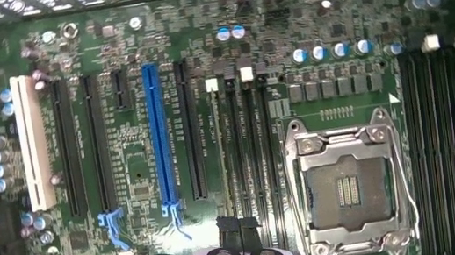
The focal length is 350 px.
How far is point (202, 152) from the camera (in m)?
0.23
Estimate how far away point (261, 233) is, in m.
0.23
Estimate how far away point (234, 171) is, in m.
0.23
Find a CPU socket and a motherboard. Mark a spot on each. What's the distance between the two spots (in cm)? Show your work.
CPU socket: at (350, 198), depth ≈ 22.7 cm
Motherboard: at (286, 106), depth ≈ 22.8 cm
Difference in the image plane ≈ 7.4 cm
Depth difference = 22.8 - 22.7 = 0.1 cm
Straight-line distance = sqrt(difference in the image plane^2 + depth difference^2) = sqrt(7.4^2 + 0.1^2) = 7.4 cm
